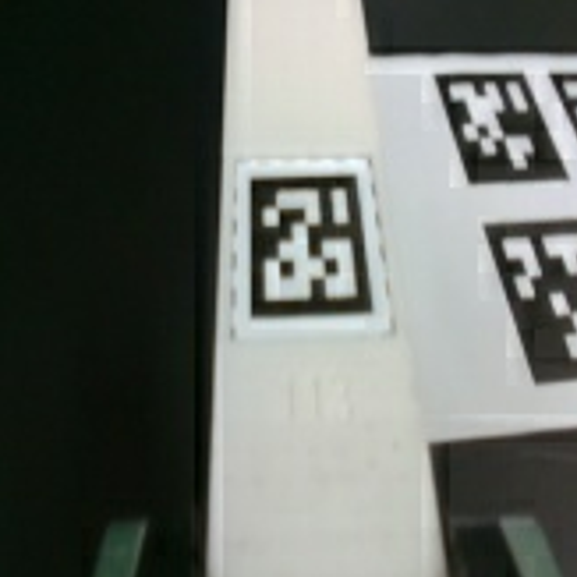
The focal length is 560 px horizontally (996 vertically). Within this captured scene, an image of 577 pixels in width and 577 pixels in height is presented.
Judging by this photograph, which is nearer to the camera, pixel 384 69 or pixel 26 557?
pixel 26 557

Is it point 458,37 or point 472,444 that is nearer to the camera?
point 472,444

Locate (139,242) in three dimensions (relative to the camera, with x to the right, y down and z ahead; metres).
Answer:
(-0.056, -0.010, 0.212)

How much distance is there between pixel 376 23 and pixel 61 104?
6.18 inches

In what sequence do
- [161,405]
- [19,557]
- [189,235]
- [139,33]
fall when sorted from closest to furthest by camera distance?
1. [19,557]
2. [161,405]
3. [189,235]
4. [139,33]

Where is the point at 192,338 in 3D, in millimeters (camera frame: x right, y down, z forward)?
(-33, 10, 195)

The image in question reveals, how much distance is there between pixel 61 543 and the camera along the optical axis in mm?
161

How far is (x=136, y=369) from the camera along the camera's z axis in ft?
0.615

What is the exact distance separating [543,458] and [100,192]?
0.171 metres

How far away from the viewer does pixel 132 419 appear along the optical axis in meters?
0.179

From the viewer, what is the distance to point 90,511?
6.50 inches

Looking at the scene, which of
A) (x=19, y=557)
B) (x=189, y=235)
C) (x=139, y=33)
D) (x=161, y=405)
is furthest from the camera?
(x=139, y=33)

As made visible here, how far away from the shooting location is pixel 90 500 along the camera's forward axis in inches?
6.56

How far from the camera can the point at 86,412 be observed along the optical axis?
0.587 ft

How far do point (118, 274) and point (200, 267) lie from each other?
0.096 ft

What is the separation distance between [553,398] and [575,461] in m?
0.015

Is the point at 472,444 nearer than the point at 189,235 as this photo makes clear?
Yes

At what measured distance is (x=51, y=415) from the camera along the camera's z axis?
0.581 feet

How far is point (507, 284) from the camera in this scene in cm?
22.0

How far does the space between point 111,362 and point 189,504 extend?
0.136 ft

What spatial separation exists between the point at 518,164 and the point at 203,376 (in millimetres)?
155

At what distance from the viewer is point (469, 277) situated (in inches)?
8.66

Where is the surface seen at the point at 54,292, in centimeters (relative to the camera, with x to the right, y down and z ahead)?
(-8.3, 0.1, 19.8)
